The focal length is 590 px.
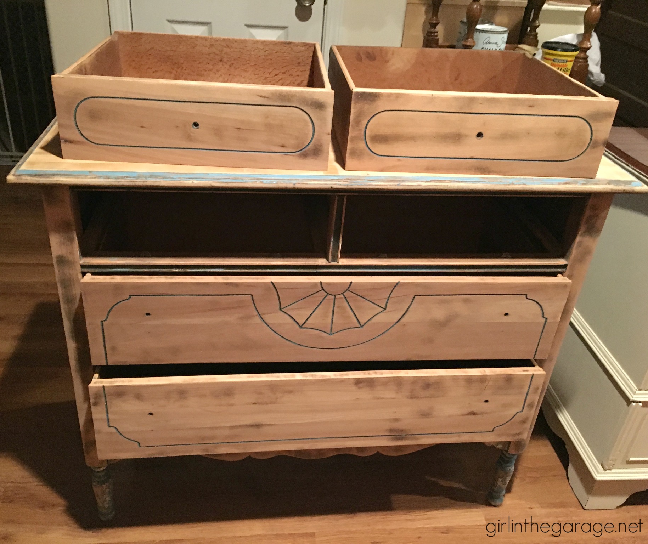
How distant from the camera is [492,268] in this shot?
3.34ft

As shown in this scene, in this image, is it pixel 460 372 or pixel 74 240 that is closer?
pixel 74 240

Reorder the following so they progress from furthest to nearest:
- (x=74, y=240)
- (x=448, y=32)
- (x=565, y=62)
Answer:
1. (x=448, y=32)
2. (x=565, y=62)
3. (x=74, y=240)

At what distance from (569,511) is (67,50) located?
206 cm

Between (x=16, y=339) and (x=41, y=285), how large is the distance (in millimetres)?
305

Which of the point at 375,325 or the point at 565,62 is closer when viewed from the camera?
the point at 375,325

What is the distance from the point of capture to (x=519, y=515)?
1.34m

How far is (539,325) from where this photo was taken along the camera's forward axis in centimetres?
107

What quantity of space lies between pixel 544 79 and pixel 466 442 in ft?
2.54

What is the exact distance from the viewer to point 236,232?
1.29 m

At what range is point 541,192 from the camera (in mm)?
939

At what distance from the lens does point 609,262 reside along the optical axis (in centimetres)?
135

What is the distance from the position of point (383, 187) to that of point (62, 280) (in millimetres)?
529

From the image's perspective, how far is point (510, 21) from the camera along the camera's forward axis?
5.54ft

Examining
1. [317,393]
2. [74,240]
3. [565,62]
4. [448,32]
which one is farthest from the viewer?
[448,32]

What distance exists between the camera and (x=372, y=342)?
106 cm

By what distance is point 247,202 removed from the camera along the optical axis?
4.31ft

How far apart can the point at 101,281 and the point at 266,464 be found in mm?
720

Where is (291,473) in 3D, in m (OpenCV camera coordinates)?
(-0.08, 0.48, 1.42)

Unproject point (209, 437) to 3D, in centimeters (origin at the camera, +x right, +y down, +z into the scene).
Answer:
(-22, 31, 111)

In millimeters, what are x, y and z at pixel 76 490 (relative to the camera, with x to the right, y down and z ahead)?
(-558, 493, 1328)

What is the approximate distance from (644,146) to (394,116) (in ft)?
2.24

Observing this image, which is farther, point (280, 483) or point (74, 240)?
point (280, 483)
